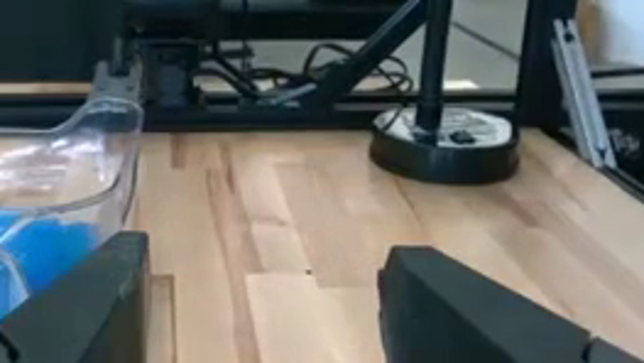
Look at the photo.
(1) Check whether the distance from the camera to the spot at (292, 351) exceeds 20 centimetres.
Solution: Yes
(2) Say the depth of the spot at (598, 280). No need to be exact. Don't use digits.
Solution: Fifty-six centimetres
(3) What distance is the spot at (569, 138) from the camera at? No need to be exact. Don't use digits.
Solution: Eighty-two centimetres
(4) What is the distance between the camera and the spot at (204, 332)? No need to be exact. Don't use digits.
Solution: Forty-five centimetres
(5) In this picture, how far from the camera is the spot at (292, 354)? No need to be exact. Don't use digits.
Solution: Forty-four centimetres
